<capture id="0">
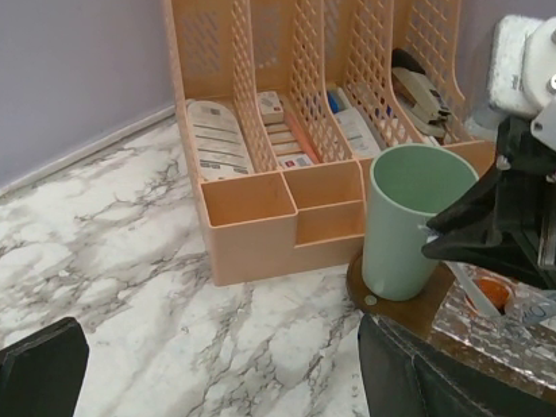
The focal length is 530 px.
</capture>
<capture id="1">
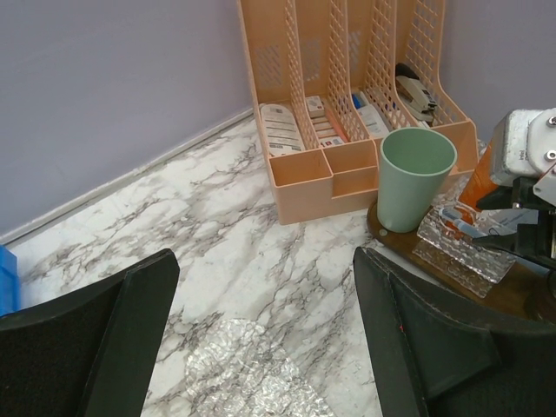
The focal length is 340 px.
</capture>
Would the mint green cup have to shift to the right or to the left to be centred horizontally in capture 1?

Left

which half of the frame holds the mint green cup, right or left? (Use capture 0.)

Right

